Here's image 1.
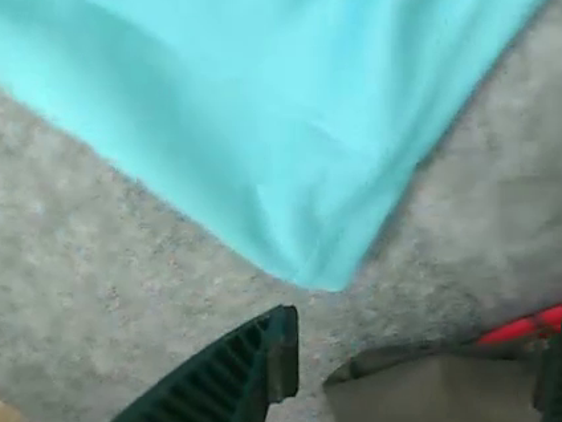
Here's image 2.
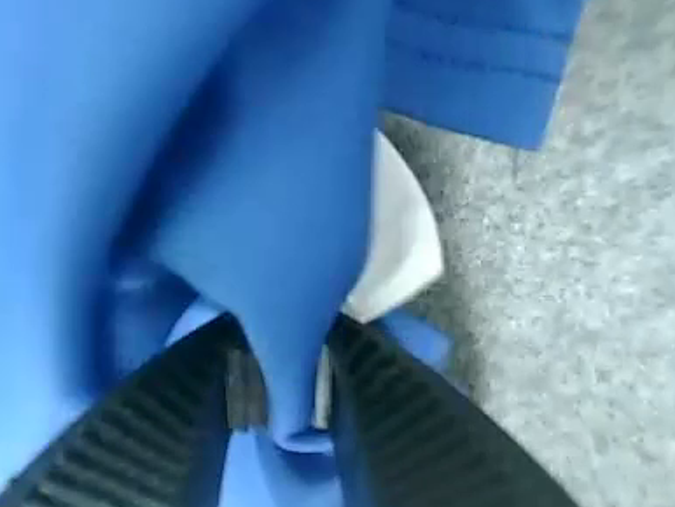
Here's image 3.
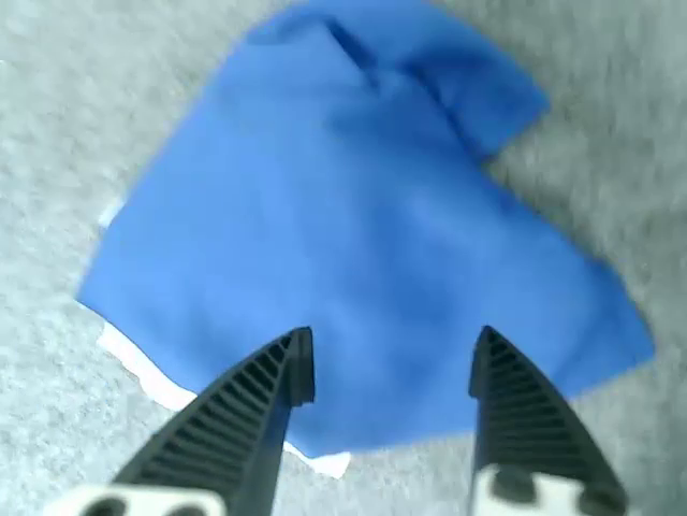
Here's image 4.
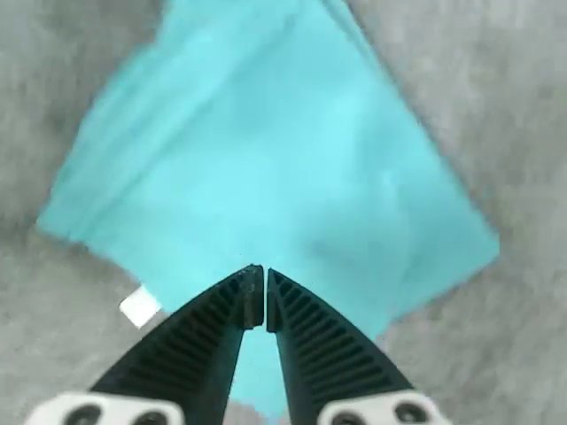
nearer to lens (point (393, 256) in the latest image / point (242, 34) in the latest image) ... Point (242, 34) in the latest image.
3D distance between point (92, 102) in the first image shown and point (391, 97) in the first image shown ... 94 mm.
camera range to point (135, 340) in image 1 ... 236 mm.
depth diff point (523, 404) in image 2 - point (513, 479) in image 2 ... 106 mm.
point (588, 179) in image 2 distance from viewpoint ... 170 mm.
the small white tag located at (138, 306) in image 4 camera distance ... 208 mm.
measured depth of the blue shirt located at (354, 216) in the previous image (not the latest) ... 235 mm.
